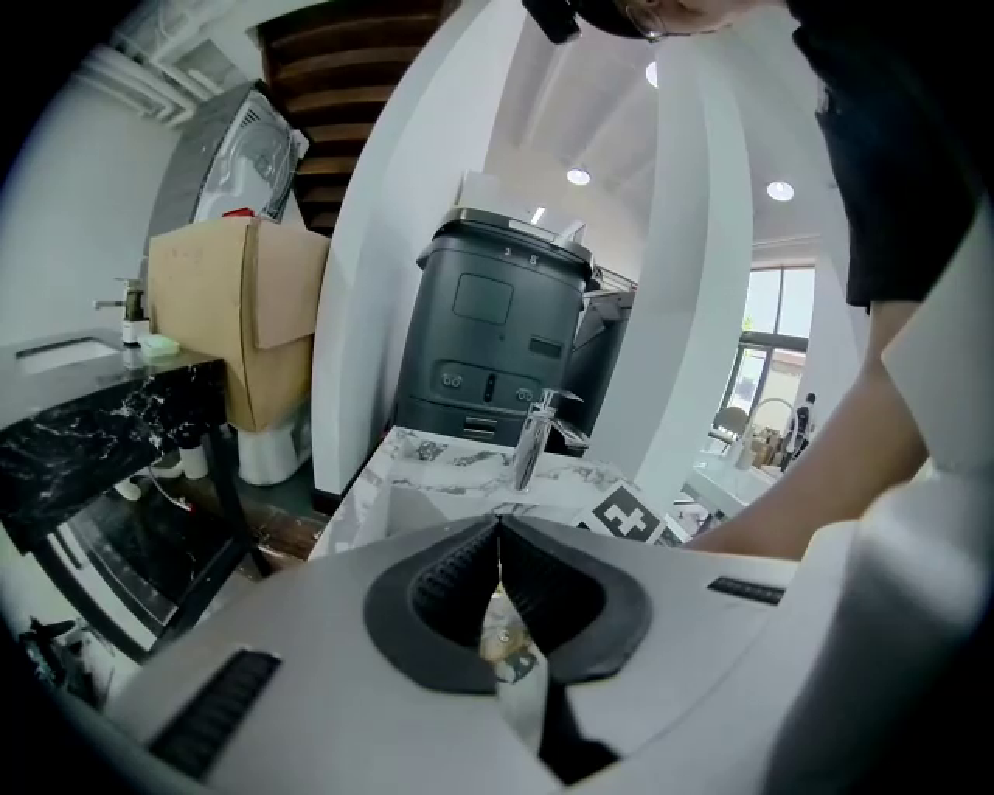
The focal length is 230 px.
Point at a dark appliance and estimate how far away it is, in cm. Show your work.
Pixel: (497, 343)
Opposite edges: (411, 312), (573, 343)
Span in pixels = sqrt((573 - 411)**2 + (343 - 312)**2) = 165 px
True span ~ 52.1 cm
Distance = focal length * true span / span in pixels = 230 * 52.1 / 165 = 72.6 cm
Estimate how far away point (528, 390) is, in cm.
73.6
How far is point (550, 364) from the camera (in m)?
0.73
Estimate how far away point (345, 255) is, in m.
0.48
